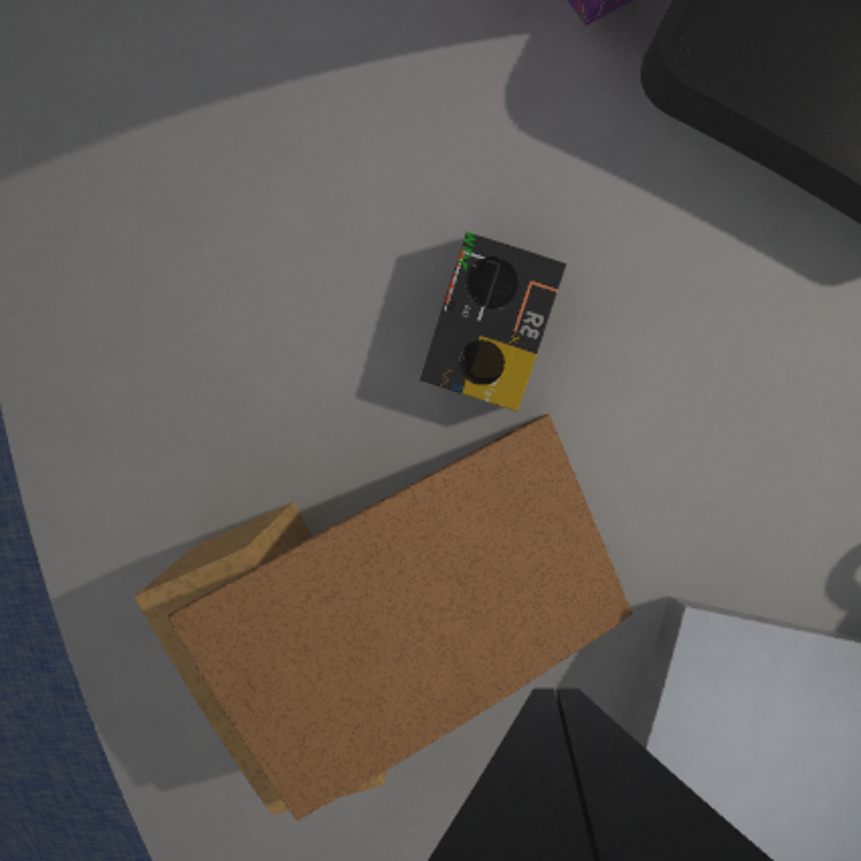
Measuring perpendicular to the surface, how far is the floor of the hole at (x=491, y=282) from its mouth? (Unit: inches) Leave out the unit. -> 0.9
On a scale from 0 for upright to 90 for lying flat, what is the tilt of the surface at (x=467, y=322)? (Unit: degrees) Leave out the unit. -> 90
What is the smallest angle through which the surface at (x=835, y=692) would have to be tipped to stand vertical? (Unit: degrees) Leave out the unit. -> 74
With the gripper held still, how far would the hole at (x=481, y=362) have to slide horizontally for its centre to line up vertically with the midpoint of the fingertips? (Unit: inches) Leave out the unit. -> 2.0
